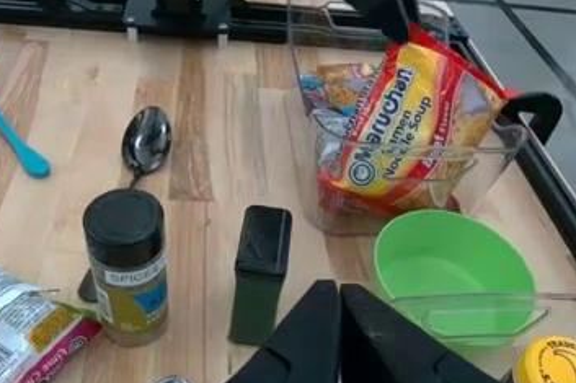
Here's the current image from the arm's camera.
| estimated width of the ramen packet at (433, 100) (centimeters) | 9.7 |
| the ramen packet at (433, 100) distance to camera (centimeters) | 40.4 |
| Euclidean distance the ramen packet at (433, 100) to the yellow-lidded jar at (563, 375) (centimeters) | 22.5 |
